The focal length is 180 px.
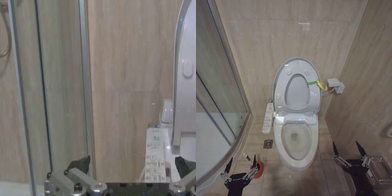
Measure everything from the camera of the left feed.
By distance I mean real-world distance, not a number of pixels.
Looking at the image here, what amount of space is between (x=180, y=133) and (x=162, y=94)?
343 millimetres

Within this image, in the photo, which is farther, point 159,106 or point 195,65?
point 159,106

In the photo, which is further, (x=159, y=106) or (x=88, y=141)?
(x=88, y=141)

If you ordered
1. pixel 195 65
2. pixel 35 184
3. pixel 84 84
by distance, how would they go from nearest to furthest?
pixel 195 65 → pixel 35 184 → pixel 84 84

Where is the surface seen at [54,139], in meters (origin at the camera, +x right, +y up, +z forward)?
(-0.167, -0.120, 0.734)

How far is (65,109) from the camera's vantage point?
0.852 meters

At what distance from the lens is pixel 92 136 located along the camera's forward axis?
3.513 ft

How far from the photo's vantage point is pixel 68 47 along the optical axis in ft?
2.931

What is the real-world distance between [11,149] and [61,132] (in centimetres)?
56.4

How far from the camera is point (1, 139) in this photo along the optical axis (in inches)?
48.24

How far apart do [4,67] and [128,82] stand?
0.720 metres

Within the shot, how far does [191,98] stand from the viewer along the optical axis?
1.825 ft

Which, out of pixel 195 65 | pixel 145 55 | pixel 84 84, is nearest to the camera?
pixel 195 65

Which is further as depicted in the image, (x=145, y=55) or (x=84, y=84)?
(x=84, y=84)

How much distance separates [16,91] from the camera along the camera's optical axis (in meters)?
1.112

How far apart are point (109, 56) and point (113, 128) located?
1.008 ft

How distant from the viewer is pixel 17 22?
65.8 cm

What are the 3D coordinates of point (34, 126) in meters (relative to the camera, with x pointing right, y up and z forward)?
(-0.214, -0.073, 0.650)

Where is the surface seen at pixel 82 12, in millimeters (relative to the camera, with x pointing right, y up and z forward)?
(-80, 339, 986)

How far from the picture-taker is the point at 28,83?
0.650m

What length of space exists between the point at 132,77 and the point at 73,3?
16.03 inches

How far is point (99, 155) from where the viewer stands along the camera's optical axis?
1080mm

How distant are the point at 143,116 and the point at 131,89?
132mm
